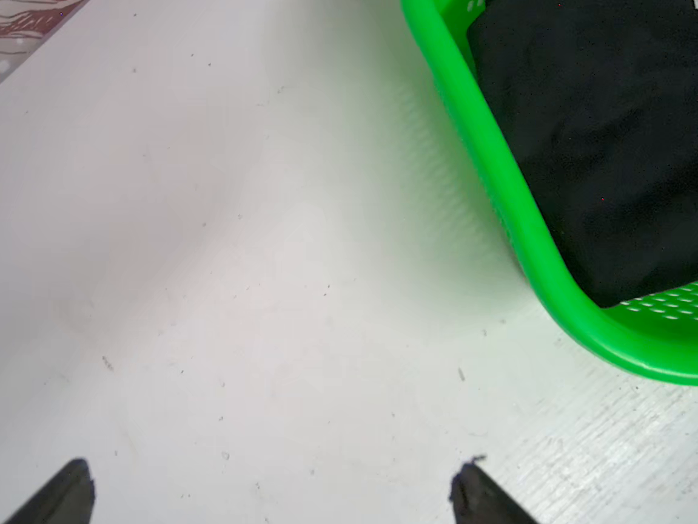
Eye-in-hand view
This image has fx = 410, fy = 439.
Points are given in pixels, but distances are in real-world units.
The vector from pixel [8, 301] to pixel [478, 143] has a length of 35.6 cm.
The vector from pixel [259, 488] to pixel [26, 264] has a length of 24.6 cm.
The vector from pixel [97, 178] to pixel [412, 292] has a length of 26.2 cm.
In this image, the depth of pixel [8, 301] is roughly 28.9 cm.
